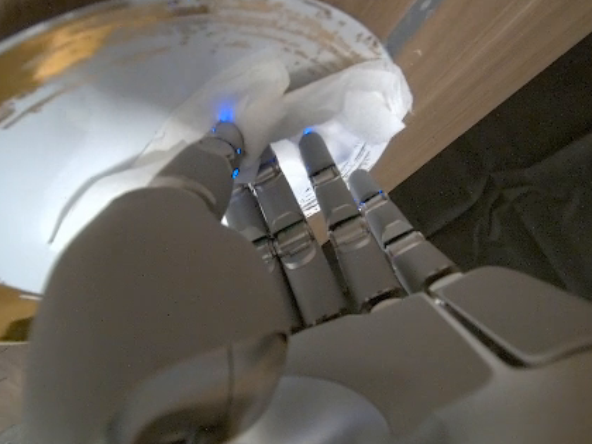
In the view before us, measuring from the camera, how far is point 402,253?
0.106 m

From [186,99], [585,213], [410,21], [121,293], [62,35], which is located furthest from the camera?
[585,213]

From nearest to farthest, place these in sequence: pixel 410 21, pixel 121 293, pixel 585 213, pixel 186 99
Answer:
1. pixel 121 293
2. pixel 186 99
3. pixel 410 21
4. pixel 585 213

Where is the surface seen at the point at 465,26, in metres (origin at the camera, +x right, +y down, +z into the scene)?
(0.082, -0.087, 0.160)

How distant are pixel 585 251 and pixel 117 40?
425mm

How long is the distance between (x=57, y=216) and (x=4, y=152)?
0.035 metres

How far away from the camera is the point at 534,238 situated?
359 millimetres

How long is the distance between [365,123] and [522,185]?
306 mm

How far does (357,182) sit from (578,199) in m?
0.319

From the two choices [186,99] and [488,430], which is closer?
[488,430]

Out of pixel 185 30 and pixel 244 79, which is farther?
pixel 244 79

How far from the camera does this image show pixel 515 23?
0.597 ft

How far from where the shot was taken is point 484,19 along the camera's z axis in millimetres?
164

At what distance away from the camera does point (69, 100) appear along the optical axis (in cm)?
8.5

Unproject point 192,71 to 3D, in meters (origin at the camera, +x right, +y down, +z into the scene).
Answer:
(-0.032, -0.043, 0.098)

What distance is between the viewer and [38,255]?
13.1 cm

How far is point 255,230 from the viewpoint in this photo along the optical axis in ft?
0.387

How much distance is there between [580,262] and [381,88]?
337mm

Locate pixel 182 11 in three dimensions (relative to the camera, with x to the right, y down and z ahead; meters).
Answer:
(-0.030, -0.050, 0.082)

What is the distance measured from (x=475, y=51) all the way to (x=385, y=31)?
89 millimetres

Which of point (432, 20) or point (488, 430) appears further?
point (432, 20)

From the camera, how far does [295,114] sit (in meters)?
0.127

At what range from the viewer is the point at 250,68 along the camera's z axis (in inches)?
4.21
